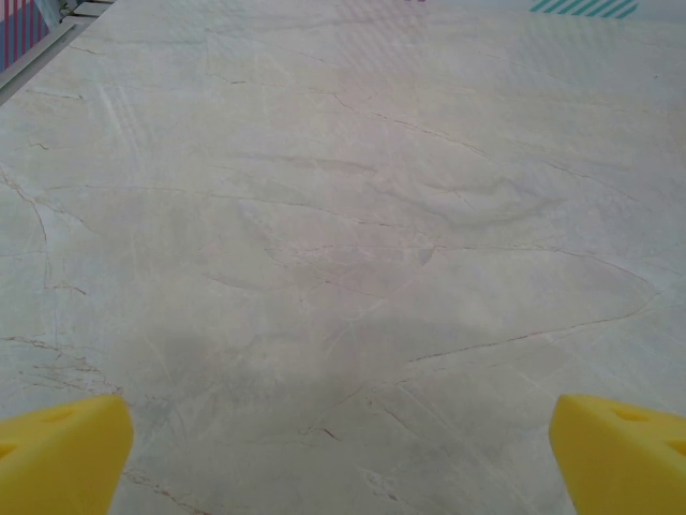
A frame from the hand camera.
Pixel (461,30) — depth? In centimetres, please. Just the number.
33.3
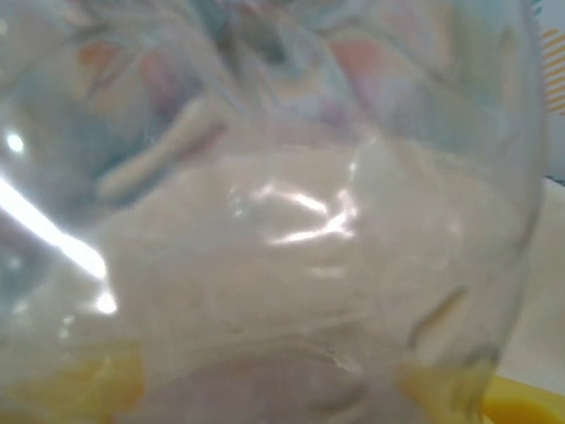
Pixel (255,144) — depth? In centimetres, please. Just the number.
26.5
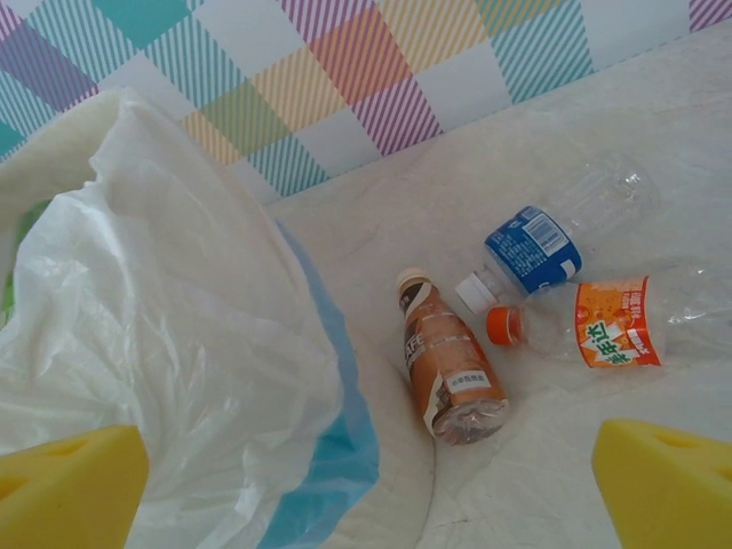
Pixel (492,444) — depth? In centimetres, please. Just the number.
32.9
